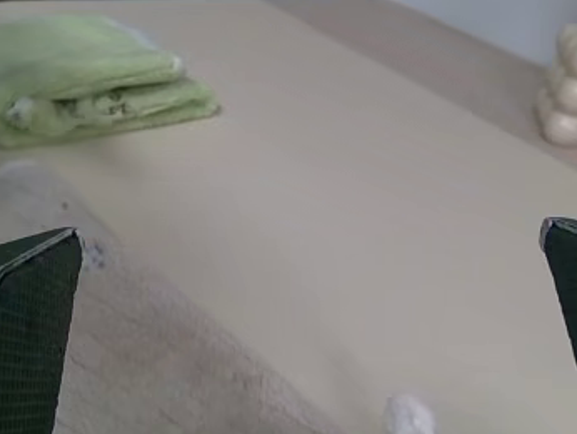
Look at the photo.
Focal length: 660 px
| the spot at pixel column 50, row 211 vs the spot at pixel column 120, row 112 nearer camera | spot at pixel column 50, row 211 |
| farther object (the spot at pixel column 2, row 336 | the spot at pixel column 122, row 159) | spot at pixel column 122, row 159 |
| the spot at pixel column 429, row 7 vs the spot at pixel column 75, row 55 nearer | spot at pixel column 75, row 55 |
| range to the spot at pixel column 192, row 127 (cm) | 47 |
| straight-line distance the spot at pixel column 75, row 55 to the spot at pixel column 192, row 127 (cm) | 9 |
| the spot at pixel column 122, row 159 to the spot at pixel column 120, row 112 dist (cm) | 4 |
| the spot at pixel column 50, row 211 to the spot at pixel column 429, row 7 straight line (cm) | 63 |
